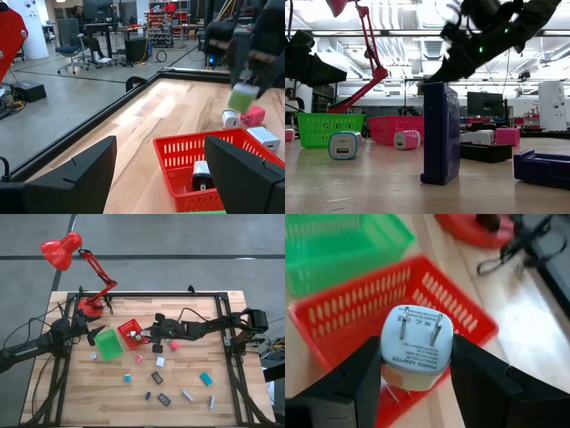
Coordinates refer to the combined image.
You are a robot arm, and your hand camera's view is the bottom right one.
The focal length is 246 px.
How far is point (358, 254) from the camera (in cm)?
24.1
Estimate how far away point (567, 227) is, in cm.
264.9
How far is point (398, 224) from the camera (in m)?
0.29
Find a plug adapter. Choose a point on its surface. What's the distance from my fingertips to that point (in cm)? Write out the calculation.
Where the fingertips would meet: at (422, 350), depth ≈ 10.9 cm
Plug adapter: at (413, 348), depth ≈ 10.0 cm
Ahead = object depth - fingertip depth = 10.0 - 10.9 = -0.9 cm
Right of the fingertips ≈ -0.4 cm
Down from the fingertips ≈ -0.2 cm
Straight-line distance = √(ahead² + right² + down²) = √((-0.9)² + (-0.4)² + (-0.2)²) = 1.0 cm
